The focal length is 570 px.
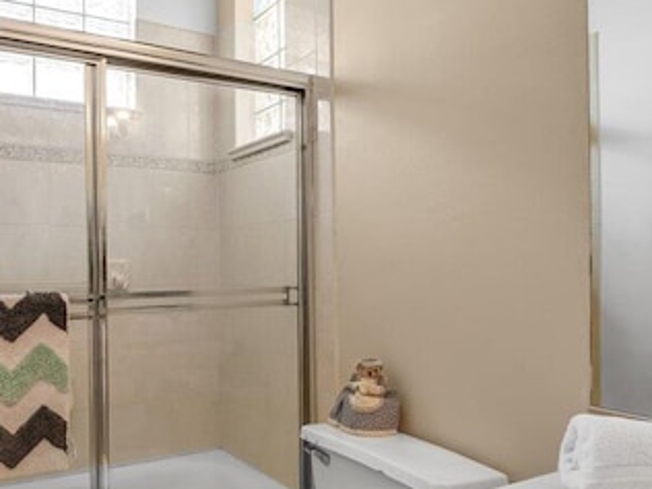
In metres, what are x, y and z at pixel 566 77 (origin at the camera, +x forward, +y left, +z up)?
(1.29, -0.47, 0.34)

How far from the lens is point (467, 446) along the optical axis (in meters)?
1.47

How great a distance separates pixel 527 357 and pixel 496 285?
175 mm

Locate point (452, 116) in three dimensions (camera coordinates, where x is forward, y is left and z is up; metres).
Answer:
(1.53, -0.30, 0.32)

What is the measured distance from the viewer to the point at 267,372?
203 cm

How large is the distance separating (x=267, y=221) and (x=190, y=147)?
1.23 ft

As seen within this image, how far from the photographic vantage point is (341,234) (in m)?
1.91

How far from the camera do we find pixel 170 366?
6.13ft

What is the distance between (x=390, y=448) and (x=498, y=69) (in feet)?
3.11

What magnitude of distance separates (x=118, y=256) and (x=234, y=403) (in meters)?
0.72

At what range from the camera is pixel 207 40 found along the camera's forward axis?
8.69 feet

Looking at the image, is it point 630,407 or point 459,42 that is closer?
point 630,407

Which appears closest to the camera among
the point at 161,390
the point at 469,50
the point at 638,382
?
the point at 638,382

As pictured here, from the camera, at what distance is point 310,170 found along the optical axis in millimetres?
2045

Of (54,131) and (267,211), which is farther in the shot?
(267,211)

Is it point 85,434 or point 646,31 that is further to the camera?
point 85,434

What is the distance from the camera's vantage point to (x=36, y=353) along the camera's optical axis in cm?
142

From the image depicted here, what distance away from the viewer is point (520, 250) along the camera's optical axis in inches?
54.0

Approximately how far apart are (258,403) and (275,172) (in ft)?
2.76

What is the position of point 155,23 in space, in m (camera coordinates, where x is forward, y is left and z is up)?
(2.50, 0.78, 1.00)

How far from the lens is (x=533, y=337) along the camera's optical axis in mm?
1346

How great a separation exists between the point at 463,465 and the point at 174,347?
0.97 m

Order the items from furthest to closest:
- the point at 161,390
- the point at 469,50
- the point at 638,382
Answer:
the point at 161,390
the point at 469,50
the point at 638,382
